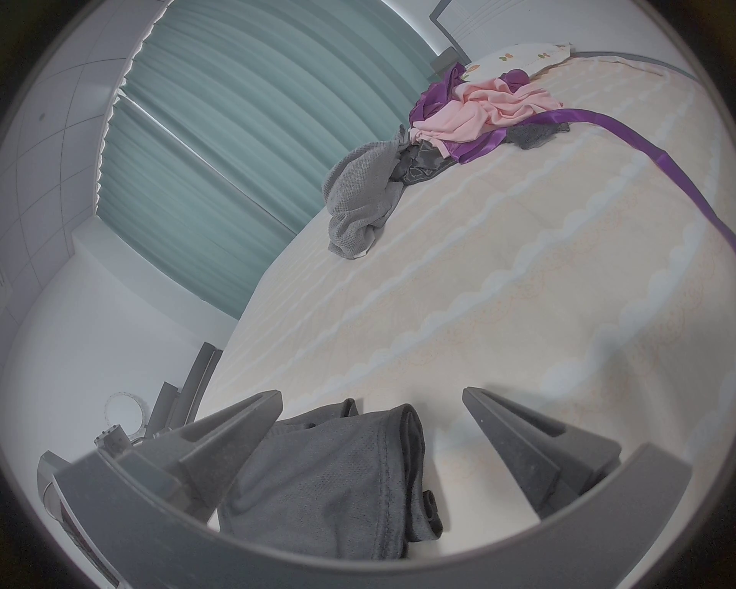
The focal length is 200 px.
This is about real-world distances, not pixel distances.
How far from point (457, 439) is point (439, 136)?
38.8cm

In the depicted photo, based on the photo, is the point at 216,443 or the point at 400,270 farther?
the point at 400,270

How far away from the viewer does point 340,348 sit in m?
0.211

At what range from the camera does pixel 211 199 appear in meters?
1.327

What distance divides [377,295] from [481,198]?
157mm

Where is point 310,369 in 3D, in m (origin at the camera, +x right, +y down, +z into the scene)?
(-0.070, 0.091, 0.229)

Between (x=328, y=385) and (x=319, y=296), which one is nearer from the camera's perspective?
(x=328, y=385)

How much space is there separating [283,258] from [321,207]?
65.8 cm

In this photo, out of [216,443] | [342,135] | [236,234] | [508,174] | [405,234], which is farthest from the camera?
[236,234]

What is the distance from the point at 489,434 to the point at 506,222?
0.159 meters

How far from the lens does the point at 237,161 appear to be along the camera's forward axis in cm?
115.0

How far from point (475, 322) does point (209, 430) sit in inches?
5.84

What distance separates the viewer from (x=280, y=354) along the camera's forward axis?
324 mm

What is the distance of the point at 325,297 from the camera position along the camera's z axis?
31.6cm

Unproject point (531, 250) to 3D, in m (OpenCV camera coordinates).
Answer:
(0.117, -0.032, 0.115)

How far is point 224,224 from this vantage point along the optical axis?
4.921 feet

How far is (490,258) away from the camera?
0.455 ft

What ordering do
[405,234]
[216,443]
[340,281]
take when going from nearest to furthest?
[216,443] → [405,234] → [340,281]

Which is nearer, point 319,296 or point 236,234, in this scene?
point 319,296

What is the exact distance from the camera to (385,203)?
33.0cm

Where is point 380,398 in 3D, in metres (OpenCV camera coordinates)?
(0.010, 0.079, 0.141)

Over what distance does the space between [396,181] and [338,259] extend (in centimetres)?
19.2

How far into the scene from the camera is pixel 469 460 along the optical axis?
7.8cm
